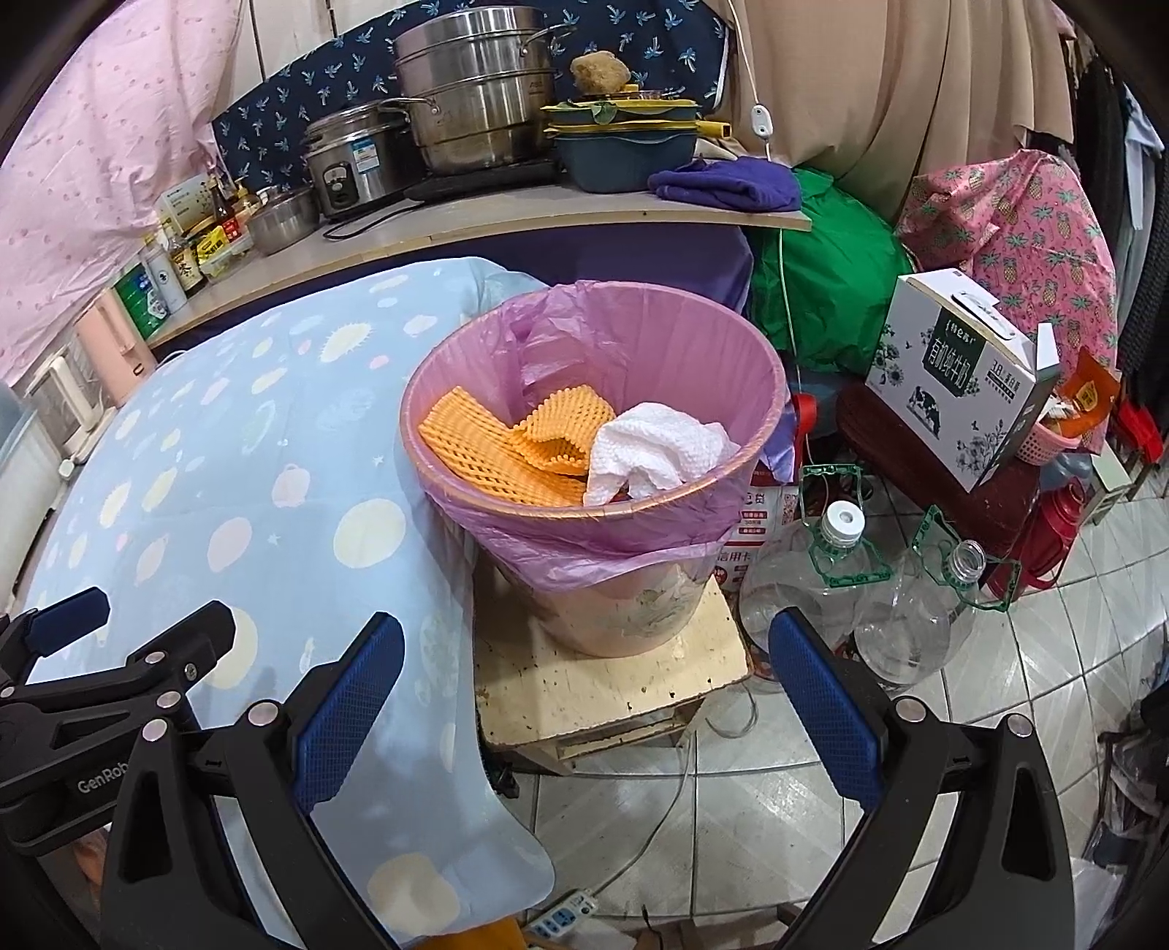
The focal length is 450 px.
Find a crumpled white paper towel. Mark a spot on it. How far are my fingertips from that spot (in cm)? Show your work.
Where the fingertips would meet: pixel (591, 616), depth ≈ 12.9 cm
Crumpled white paper towel: pixel (658, 446), depth ≈ 28.7 cm
Forward = object depth - fingertip depth = 28.7 - 12.9 = 15.8 cm
Right of the fingertips ≈ 4.4 cm
Down from the fingertips ≈ -6.5 cm
Distance = sqrt(forward^2 + right^2 + down^2) = sqrt(15.8^2 + 4.4^2 + (-6.5)^2) = 17.6 cm
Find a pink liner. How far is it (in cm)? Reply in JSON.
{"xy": [658, 527], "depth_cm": 21.2}
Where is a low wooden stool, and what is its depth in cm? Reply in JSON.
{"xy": [614, 688], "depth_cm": 39.0}
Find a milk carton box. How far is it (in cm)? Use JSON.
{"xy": [958, 366], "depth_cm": 45.6}
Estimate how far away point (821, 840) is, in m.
0.580
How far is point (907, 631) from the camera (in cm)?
63.1
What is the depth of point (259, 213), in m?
0.660
